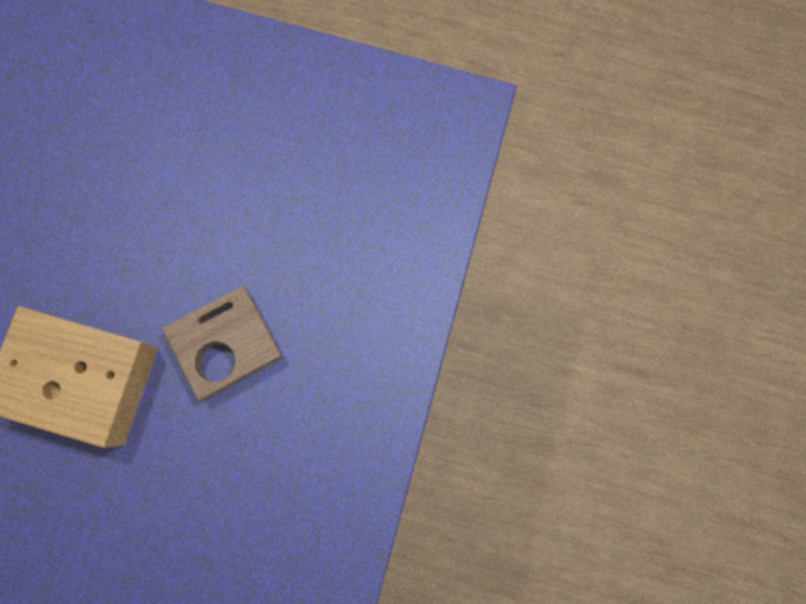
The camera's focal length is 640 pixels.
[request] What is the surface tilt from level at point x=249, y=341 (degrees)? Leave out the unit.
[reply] 0
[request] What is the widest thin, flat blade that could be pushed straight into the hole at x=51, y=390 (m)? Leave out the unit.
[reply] 0.015
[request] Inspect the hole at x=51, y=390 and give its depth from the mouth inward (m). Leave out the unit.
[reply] 0.015
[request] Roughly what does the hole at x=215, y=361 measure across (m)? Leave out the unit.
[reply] 0.035
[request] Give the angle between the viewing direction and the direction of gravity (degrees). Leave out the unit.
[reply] 11
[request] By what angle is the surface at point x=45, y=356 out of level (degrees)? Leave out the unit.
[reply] 0
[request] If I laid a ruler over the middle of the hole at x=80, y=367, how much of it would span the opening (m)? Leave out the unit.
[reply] 0.011
